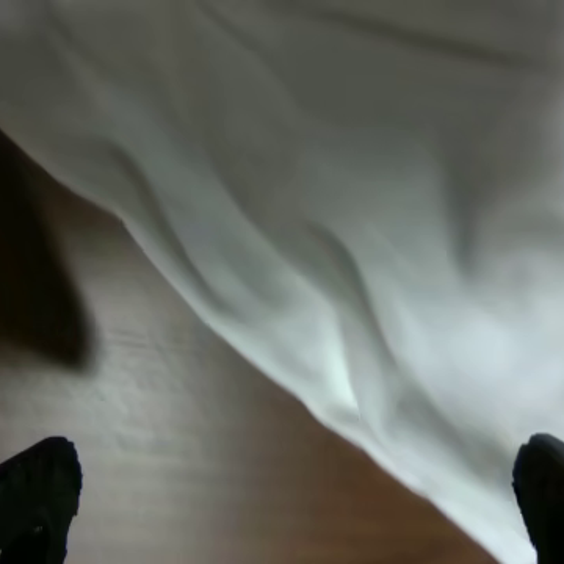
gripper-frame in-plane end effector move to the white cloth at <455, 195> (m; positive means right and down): [+0.04, -0.04]
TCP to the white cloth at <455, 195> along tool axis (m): 0.04
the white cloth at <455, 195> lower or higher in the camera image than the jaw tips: higher
